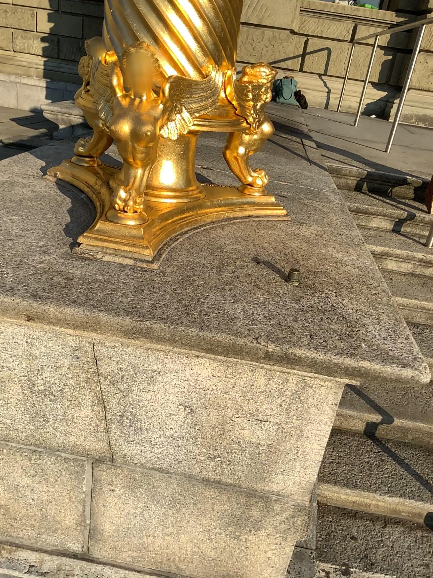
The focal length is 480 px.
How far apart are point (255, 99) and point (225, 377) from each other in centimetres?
88

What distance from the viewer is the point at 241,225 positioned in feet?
5.12

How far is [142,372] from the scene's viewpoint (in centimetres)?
119

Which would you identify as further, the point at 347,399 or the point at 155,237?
the point at 347,399

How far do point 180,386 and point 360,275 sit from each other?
22.9 inches

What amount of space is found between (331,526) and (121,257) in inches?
51.9

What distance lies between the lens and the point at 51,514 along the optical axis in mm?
1440

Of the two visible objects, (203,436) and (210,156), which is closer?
(203,436)

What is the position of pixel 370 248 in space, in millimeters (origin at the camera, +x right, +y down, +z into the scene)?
(863, -192, 2682)

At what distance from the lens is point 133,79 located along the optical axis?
118 centimetres

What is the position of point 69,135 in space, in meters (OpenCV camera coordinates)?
(-0.72, -0.72, 2.36)

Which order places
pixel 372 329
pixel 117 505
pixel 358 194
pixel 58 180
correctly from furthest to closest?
pixel 358 194 → pixel 58 180 → pixel 117 505 → pixel 372 329

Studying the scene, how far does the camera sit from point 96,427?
1.27 m

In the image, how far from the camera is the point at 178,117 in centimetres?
126

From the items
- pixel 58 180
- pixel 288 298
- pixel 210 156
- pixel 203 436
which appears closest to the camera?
pixel 288 298

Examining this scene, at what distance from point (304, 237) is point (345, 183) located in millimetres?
1608

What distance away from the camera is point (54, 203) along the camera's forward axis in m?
1.50

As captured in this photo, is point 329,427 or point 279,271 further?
point 279,271

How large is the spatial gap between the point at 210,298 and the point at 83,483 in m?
0.70

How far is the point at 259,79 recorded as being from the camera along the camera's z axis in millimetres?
1493

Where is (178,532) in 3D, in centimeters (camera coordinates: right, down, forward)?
(-11, 73, 141)

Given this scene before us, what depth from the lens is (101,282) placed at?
3.60 feet

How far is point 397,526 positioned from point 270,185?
4.83 feet
